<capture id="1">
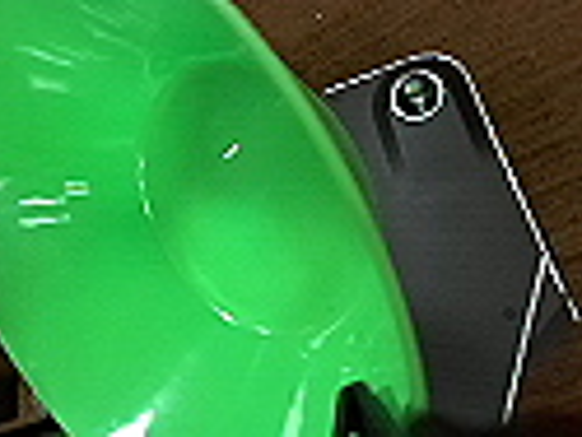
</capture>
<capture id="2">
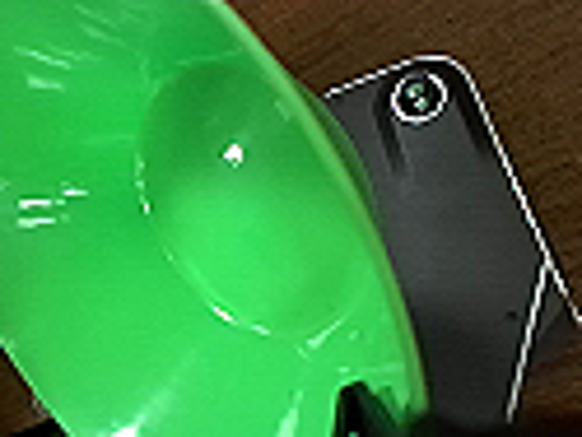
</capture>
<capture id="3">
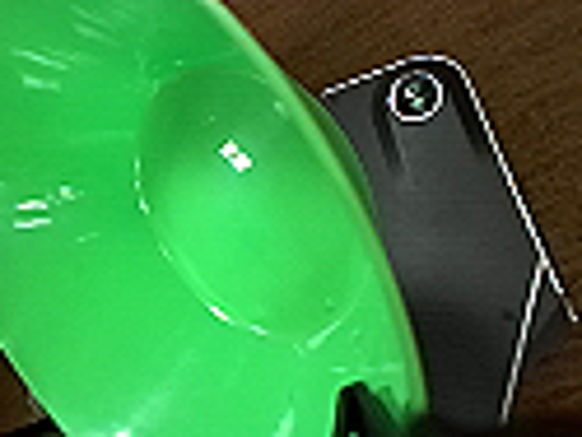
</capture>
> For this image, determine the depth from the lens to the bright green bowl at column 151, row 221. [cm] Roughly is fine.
20 centimetres
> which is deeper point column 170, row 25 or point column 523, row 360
Point column 523, row 360
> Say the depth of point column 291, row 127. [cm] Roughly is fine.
17 centimetres
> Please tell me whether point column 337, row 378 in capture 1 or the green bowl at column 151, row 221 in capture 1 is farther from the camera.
The green bowl at column 151, row 221 in capture 1
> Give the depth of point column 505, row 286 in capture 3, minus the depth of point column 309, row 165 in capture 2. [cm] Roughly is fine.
21 centimetres
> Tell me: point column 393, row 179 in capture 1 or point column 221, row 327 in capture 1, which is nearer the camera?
Point column 221, row 327 in capture 1
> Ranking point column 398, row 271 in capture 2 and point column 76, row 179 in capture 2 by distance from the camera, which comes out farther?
Point column 398, row 271 in capture 2
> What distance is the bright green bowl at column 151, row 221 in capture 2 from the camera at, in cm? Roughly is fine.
20 centimetres
